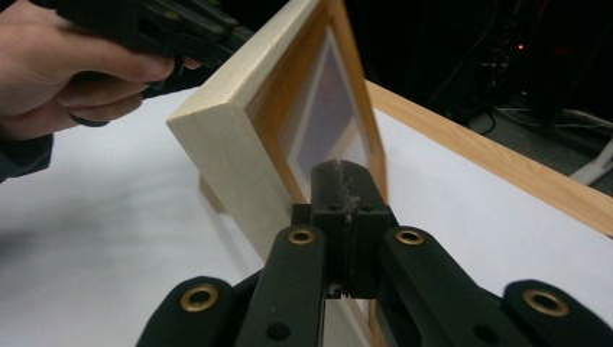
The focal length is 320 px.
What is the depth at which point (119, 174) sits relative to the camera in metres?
0.35

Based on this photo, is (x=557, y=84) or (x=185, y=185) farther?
(x=557, y=84)

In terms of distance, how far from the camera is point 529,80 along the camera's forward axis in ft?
5.22

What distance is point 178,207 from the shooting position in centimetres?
31.5

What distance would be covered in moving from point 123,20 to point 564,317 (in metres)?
0.18

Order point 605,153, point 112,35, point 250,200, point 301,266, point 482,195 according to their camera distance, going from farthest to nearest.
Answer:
point 605,153, point 482,195, point 112,35, point 250,200, point 301,266

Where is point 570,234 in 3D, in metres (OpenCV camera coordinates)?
(0.246, 0.058, 0.290)

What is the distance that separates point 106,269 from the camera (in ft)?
0.85

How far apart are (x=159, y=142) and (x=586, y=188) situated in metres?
0.52

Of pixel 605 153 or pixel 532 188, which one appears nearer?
pixel 532 188

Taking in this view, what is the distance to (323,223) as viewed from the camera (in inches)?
3.12

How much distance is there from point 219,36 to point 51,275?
0.25 metres

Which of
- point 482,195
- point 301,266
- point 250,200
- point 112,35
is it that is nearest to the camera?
point 301,266

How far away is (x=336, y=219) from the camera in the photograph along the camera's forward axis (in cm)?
7.8

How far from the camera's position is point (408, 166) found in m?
0.37

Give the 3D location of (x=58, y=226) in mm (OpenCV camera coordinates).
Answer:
(-235, 51, 296)

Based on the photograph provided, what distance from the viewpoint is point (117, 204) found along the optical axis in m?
0.32

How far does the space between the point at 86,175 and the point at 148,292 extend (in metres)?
0.19

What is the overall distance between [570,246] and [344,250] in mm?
305

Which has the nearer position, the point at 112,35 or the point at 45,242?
the point at 112,35

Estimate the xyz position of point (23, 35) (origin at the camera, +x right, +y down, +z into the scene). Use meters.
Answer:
(-0.135, -0.066, 0.149)

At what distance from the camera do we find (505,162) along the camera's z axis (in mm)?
405
